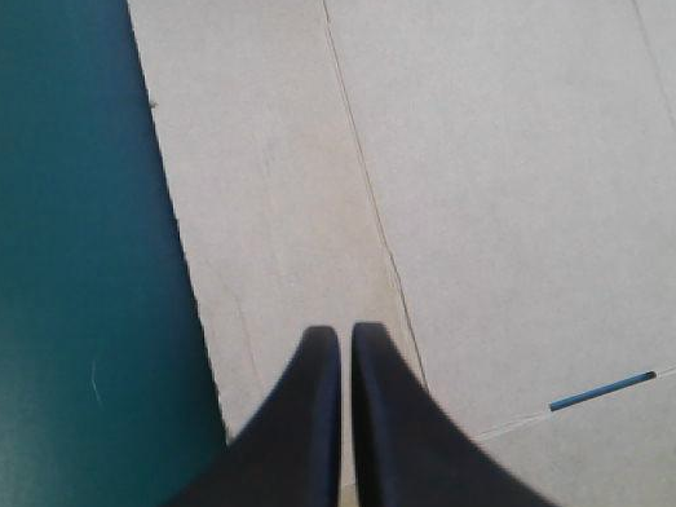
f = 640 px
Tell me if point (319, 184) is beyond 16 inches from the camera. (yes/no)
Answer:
no
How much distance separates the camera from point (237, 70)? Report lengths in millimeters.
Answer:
312 millimeters
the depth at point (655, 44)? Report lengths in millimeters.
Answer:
356 millimeters
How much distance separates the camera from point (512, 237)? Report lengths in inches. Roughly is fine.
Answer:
13 inches
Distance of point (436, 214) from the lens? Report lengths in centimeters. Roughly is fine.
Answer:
32 centimeters
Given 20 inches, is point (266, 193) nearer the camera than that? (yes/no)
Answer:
yes
